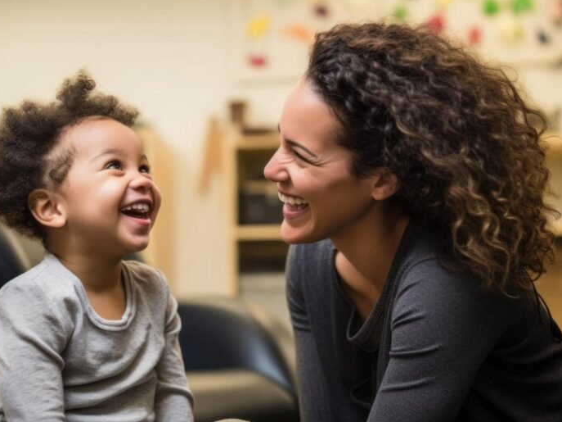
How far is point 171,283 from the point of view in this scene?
4.45m

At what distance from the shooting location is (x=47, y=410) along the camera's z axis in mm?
1024

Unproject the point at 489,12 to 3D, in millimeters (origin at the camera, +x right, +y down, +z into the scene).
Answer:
(1018, -967, 4144)

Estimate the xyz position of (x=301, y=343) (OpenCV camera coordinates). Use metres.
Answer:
(0.04, 0.23, 1.47)

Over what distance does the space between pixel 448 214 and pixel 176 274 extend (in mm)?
3464

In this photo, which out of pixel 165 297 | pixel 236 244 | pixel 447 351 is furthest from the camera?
pixel 236 244

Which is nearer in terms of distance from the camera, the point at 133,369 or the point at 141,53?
the point at 133,369

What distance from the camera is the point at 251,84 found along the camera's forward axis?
4413mm

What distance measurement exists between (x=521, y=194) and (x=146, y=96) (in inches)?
141

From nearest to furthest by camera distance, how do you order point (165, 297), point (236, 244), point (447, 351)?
point (447, 351) < point (165, 297) < point (236, 244)

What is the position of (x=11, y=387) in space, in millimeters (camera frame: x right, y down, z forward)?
(-339, 222, 1034)

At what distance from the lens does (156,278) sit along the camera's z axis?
1.30 m

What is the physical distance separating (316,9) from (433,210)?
338 centimetres

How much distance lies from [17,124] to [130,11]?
3492 millimetres

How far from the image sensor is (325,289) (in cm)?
137

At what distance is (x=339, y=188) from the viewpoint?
1143mm

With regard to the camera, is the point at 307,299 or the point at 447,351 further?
the point at 307,299

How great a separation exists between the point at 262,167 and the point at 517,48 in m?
1.37

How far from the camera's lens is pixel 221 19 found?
4.46m

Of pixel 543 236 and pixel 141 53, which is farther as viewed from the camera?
pixel 141 53

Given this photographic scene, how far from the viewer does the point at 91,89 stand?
49.6 inches

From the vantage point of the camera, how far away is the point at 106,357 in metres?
1.13

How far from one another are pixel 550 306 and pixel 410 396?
10.1ft
